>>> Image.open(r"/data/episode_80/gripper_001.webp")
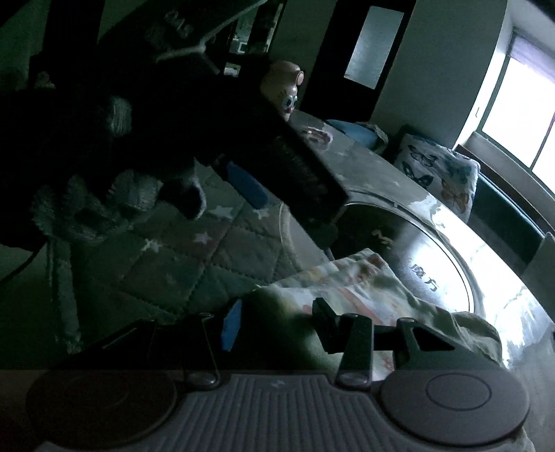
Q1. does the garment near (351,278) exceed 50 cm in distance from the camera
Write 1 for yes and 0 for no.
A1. 0

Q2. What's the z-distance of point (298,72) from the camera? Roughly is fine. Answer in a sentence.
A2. That's 48 cm.

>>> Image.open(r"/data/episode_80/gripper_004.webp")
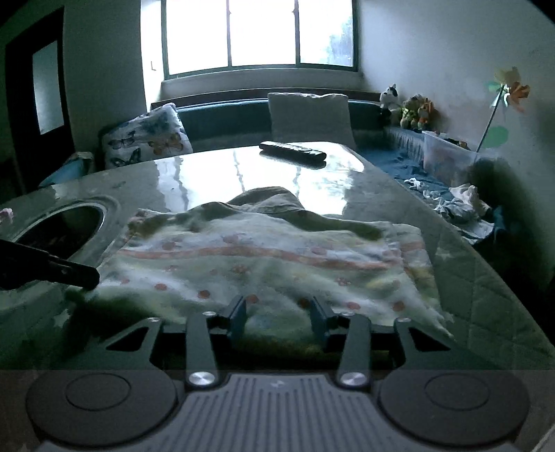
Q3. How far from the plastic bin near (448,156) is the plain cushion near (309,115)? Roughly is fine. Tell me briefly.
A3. About 99 cm.

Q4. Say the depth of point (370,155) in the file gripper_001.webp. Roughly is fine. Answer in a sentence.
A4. The camera is 60 cm from point (370,155) in the file gripper_001.webp.

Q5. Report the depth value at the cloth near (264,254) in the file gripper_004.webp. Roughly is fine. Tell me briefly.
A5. Somewhere near 20 cm.

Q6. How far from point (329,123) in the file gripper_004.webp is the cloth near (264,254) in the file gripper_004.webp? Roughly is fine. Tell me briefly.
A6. Around 175 cm.

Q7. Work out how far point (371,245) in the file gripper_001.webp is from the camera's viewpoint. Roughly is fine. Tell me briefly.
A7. Close to 30 cm.

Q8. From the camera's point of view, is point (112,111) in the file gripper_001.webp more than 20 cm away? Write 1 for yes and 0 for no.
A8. 0

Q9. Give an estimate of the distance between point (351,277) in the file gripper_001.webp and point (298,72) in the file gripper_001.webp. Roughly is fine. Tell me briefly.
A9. Close to 48 cm.

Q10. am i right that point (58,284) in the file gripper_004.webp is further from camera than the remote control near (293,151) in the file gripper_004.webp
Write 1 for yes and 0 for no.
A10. 0

